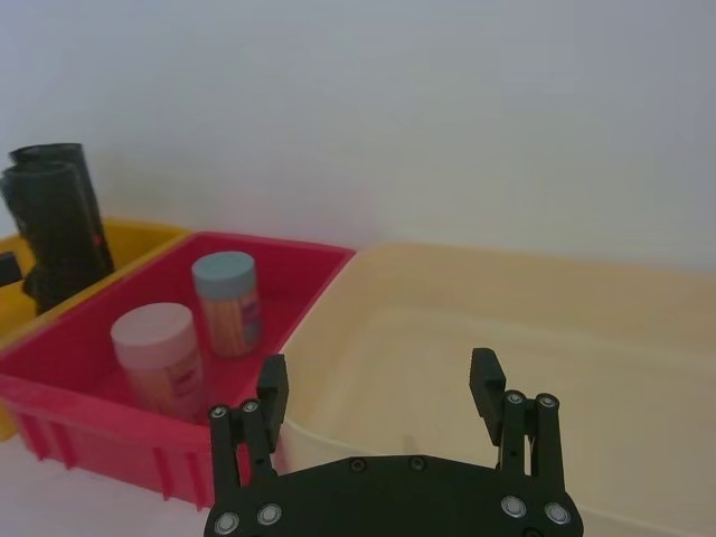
Question: Report the depth value at the spot at pixel (x=622, y=471).
[A] 0.516 m
[B] 0.277 m
Answer: B

Question: How much larger is the depth of the spot at pixel (x=562, y=251) than that of the spot at pixel (x=577, y=514)?
[A] 0.425 m
[B] 0.283 m
Answer: B

Question: Estimate how far from the lens the spot at pixel (x=423, y=67) is.
[A] 0.530 m
[B] 0.347 m
Answer: B

